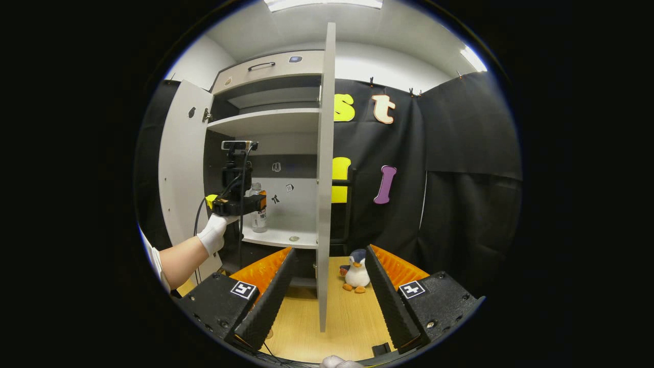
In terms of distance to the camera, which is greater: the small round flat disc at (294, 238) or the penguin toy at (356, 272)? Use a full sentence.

Measured from the camera, the farther of the small round flat disc at (294, 238) and the penguin toy at (356, 272) is the penguin toy.

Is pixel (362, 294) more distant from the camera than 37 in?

No.

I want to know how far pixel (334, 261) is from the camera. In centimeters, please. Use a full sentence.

In camera coordinates, pixel (334, 261) has a depth of 81.5 cm.

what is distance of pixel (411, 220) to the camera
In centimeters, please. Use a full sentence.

Pixel (411, 220) is at a depth of 109.0 cm.

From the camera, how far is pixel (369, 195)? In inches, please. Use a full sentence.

Pixel (369, 195) sits 39.1 in from the camera.

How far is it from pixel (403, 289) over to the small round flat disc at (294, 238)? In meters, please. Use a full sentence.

The distance from pixel (403, 289) to the small round flat disc at (294, 238) is 0.442 m.

